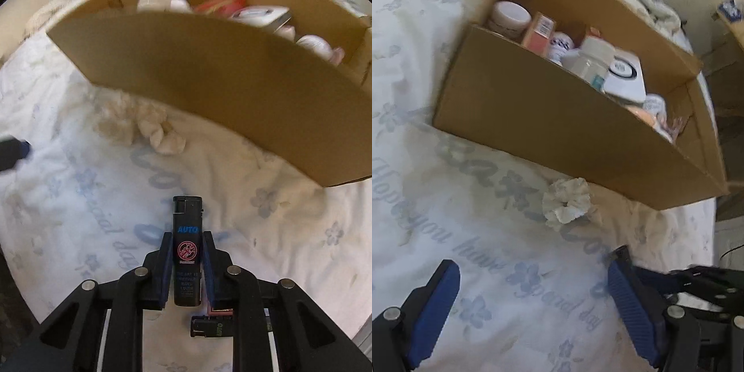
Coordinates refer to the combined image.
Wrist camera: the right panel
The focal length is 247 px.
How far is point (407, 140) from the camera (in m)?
0.164
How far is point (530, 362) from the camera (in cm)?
16.7
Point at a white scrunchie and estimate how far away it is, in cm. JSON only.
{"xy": [566, 205], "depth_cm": 19.8}
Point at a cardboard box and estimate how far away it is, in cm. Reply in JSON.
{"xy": [553, 131], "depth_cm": 16.4}
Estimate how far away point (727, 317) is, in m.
0.113
